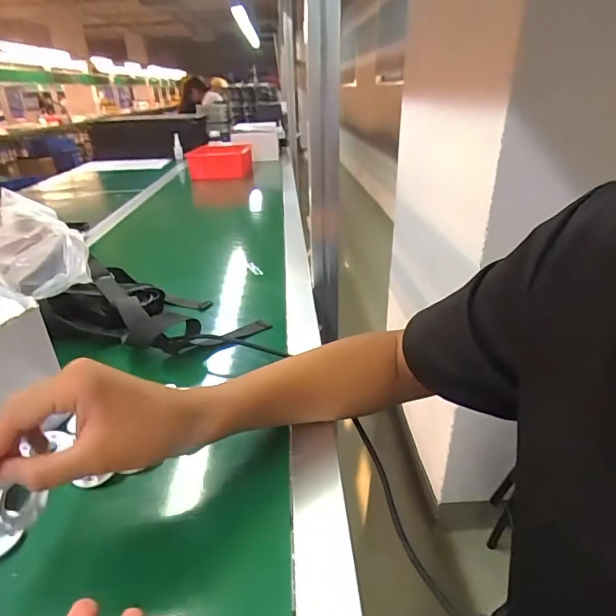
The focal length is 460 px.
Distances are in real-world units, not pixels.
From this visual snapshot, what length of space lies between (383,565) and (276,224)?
1296 mm

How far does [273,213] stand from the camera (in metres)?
1.85

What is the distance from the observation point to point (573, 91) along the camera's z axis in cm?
82.0

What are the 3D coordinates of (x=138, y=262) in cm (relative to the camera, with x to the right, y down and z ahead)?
(-74.1, -19.5, 199.7)

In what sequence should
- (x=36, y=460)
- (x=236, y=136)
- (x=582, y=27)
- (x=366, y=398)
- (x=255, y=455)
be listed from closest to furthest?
(x=36, y=460)
(x=255, y=455)
(x=366, y=398)
(x=582, y=27)
(x=236, y=136)

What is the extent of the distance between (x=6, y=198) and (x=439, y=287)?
1.64 meters

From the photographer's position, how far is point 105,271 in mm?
632

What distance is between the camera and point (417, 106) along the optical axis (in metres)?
1.44

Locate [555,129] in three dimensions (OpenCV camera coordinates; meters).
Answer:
(0.433, -0.311, 0.852)

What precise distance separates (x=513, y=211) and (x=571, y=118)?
0.567ft

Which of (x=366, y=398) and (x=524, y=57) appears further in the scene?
(x=524, y=57)

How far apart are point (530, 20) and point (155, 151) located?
1.78 meters

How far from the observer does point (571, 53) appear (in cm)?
79.0

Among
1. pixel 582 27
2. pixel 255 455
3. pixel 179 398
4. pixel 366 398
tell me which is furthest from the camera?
pixel 582 27

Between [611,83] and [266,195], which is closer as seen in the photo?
[611,83]

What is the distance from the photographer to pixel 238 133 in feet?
6.31

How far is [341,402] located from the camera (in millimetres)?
394

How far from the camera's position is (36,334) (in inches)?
15.18

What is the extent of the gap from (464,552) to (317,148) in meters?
1.26

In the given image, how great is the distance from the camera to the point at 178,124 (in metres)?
2.02

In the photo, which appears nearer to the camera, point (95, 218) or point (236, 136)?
point (95, 218)

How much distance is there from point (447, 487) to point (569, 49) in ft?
3.41

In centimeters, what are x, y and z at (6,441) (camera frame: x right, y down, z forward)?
(-16.7, 7.4, 24.3)
